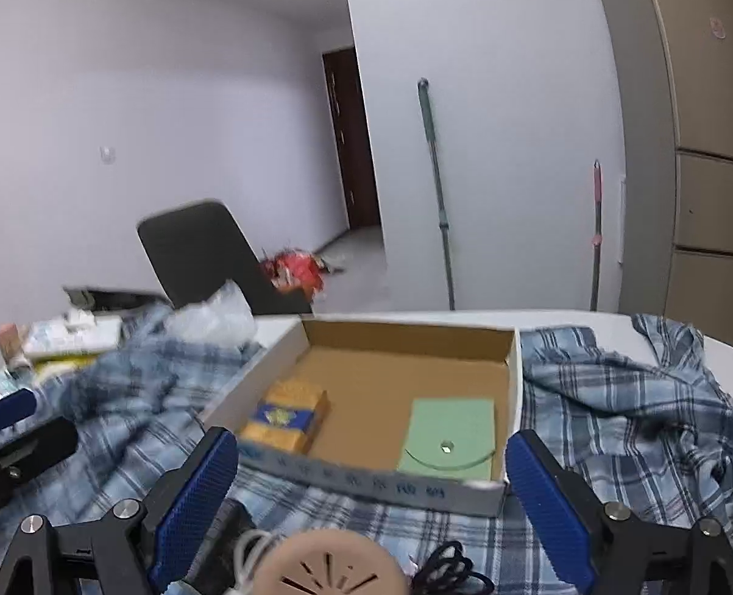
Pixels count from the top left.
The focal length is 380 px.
| farther object (pixel column 329, row 457 | pixel column 95, row 375) | Pixel column 95, row 375. |
| farther object (pixel column 105, row 487 | pixel column 515, row 444) | Pixel column 105, row 487. |
| farther object (pixel column 312, row 519 | pixel column 580, row 392) | Pixel column 580, row 392. |
